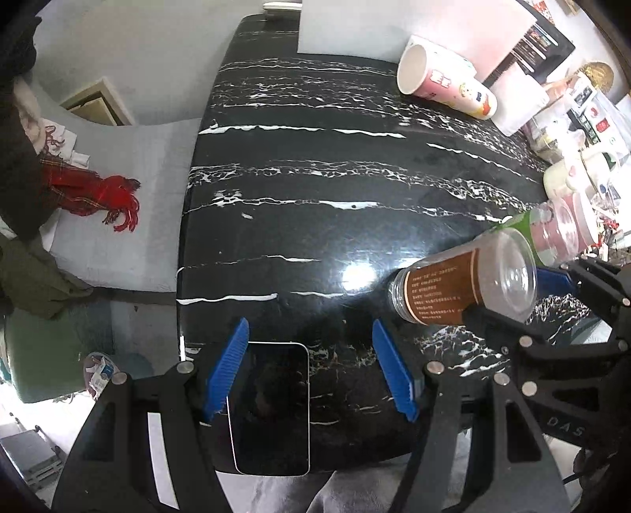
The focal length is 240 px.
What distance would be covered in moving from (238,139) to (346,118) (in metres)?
0.136

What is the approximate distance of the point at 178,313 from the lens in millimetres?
201

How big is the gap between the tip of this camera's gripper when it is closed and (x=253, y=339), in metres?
0.097

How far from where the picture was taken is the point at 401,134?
0.901 feet

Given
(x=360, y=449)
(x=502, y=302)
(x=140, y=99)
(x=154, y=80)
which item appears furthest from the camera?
(x=140, y=99)

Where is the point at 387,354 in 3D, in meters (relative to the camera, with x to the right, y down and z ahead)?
(0.034, 0.045, 0.098)

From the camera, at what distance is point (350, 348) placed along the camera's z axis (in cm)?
20.9

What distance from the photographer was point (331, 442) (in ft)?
0.605

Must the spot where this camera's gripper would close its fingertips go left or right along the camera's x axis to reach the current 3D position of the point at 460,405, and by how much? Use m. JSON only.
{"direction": "right", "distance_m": 0.047}

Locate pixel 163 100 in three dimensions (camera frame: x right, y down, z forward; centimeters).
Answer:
(-47.3, -48.6, 55.4)

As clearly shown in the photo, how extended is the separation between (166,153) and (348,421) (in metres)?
0.718

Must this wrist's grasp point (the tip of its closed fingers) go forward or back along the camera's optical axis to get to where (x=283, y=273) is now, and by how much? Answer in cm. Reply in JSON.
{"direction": "forward", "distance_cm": 8.7}

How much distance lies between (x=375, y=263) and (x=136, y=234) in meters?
0.562

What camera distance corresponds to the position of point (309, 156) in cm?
24.9

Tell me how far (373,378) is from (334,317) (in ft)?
0.238

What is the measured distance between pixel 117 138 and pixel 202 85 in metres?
0.317

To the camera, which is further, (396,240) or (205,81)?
(205,81)

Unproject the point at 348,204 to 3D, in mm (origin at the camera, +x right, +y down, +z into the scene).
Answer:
(37, -49, 241)

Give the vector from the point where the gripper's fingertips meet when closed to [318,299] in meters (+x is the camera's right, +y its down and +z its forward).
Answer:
(0.007, 0.007, 0.086)

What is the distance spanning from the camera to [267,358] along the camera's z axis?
0.641 ft

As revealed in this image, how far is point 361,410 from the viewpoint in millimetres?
196

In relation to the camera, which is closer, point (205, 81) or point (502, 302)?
point (502, 302)

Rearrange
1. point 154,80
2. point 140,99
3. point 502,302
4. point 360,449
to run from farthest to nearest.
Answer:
1. point 140,99
2. point 154,80
3. point 360,449
4. point 502,302

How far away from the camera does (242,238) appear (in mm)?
221

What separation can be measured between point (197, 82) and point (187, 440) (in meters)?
0.786

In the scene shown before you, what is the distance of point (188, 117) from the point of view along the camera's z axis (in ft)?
2.145

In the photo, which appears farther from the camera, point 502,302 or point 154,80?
point 154,80
